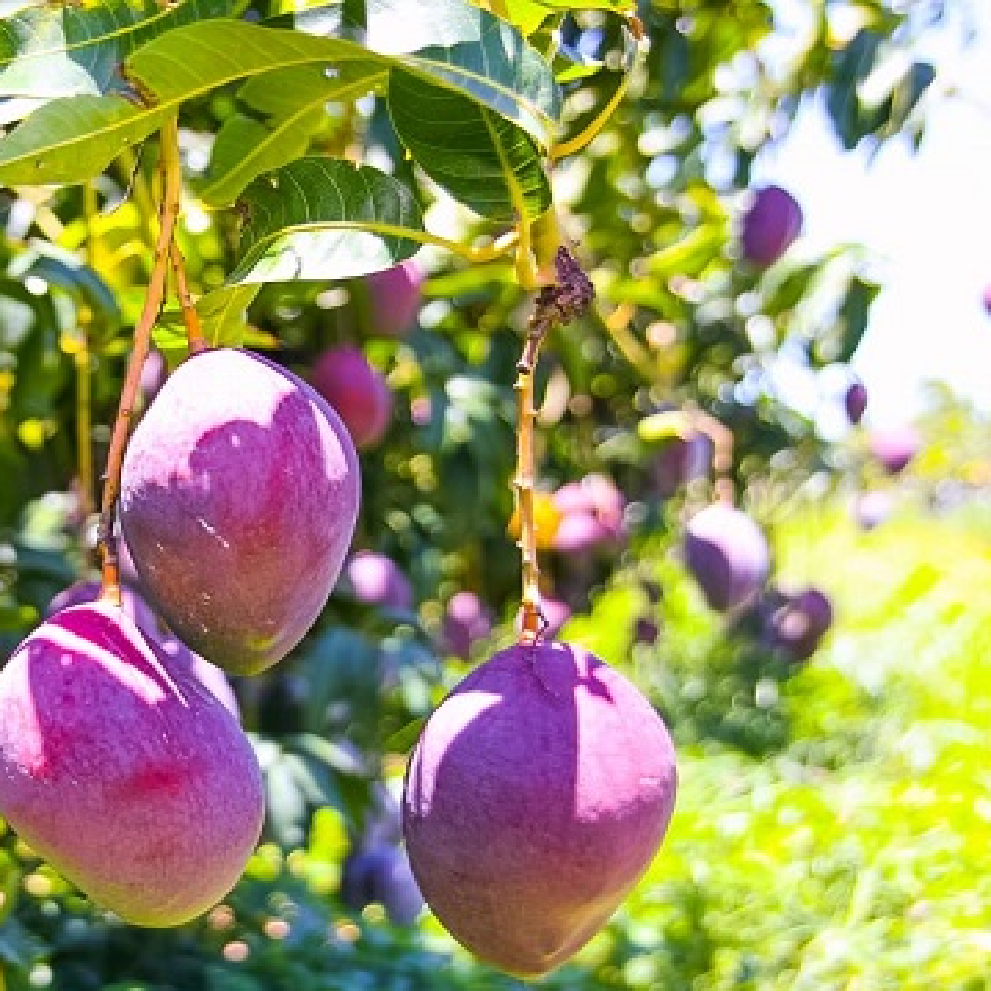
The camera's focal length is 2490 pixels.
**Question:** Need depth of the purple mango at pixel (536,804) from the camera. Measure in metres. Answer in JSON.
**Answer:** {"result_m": 0.827}

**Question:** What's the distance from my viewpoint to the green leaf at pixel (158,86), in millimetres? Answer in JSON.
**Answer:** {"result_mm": 803}

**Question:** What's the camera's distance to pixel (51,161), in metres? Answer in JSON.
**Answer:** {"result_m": 0.817}

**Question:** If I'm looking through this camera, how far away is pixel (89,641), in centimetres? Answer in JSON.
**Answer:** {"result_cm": 85.8}

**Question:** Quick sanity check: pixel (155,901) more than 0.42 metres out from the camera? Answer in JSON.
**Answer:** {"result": true}

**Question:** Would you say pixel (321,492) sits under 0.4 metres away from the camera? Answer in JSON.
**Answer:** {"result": false}

